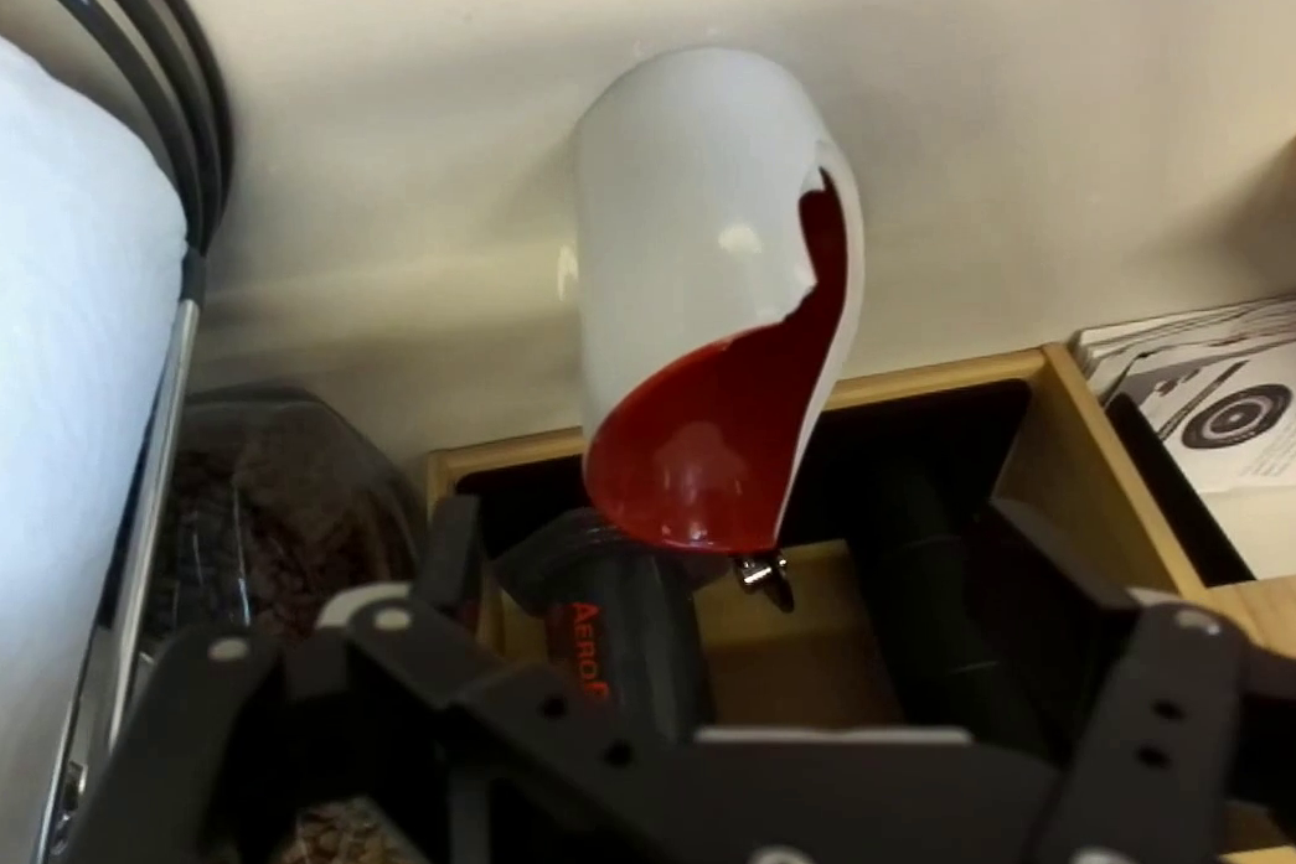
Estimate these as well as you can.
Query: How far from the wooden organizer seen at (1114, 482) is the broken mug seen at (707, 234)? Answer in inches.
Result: 8.5 inches
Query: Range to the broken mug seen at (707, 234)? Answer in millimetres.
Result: 194 millimetres
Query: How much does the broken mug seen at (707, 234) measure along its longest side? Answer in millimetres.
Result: 132 millimetres
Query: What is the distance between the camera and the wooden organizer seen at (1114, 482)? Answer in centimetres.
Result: 32.1 centimetres
